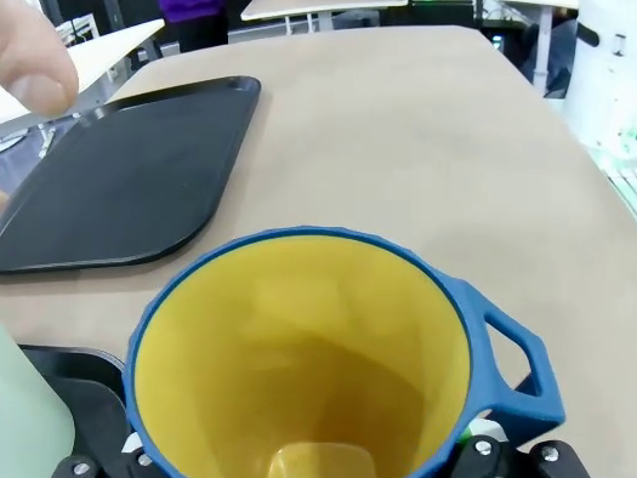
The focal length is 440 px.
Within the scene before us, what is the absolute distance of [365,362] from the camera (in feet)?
0.476

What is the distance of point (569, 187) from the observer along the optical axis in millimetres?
316

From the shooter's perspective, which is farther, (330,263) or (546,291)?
(546,291)

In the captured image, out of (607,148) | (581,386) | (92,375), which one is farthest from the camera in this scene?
(607,148)

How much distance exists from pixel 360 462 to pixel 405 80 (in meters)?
0.448

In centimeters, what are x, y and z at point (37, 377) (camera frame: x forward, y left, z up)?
(18.1, 14.2, -6.8)

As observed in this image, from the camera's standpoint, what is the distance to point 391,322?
0.433 feet

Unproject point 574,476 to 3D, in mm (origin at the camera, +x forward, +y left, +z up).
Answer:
(77, -58, -52)

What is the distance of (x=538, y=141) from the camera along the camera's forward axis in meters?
0.372

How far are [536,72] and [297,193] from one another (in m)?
1.759

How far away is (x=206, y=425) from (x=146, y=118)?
475 millimetres

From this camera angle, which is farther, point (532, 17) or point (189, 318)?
point (532, 17)

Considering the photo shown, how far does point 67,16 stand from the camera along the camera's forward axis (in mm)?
4027

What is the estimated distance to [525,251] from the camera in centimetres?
26.9

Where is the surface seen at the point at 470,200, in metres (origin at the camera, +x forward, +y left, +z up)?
(0.314, -0.113, 0.029)

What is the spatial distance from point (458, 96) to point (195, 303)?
422 mm

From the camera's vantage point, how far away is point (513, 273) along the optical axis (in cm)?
25.5

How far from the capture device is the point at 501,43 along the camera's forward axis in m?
2.209

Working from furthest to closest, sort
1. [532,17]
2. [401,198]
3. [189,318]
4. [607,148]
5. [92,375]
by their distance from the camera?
[532,17]
[607,148]
[401,198]
[92,375]
[189,318]

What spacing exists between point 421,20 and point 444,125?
1.376 meters

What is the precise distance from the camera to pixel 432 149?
373 millimetres

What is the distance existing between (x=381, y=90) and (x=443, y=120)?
0.102 m

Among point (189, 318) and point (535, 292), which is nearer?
point (189, 318)
